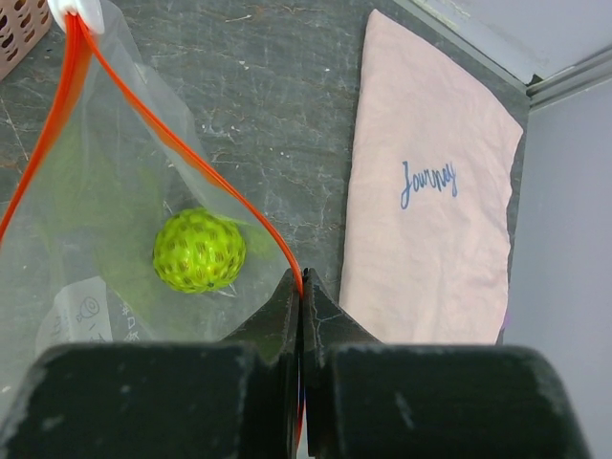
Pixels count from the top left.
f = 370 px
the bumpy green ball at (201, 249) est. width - 7 centimetres
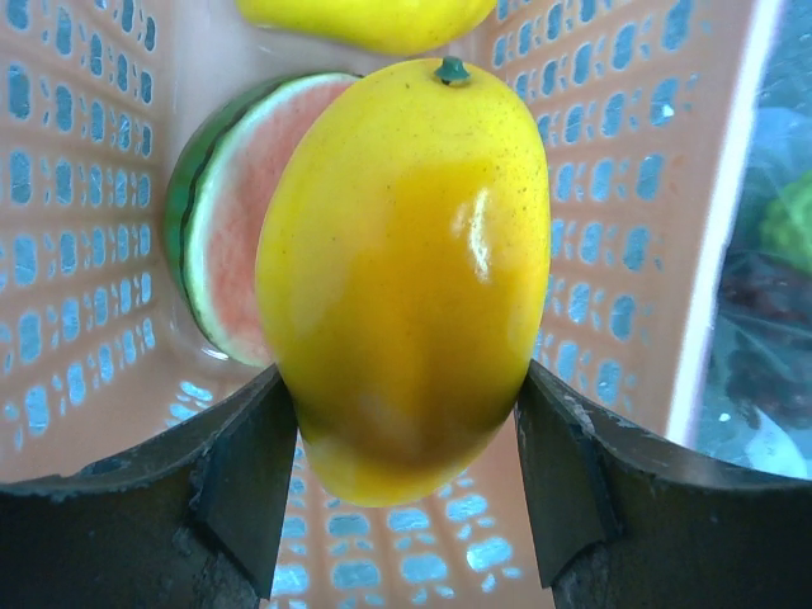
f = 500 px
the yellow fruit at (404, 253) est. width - 6 centimetres
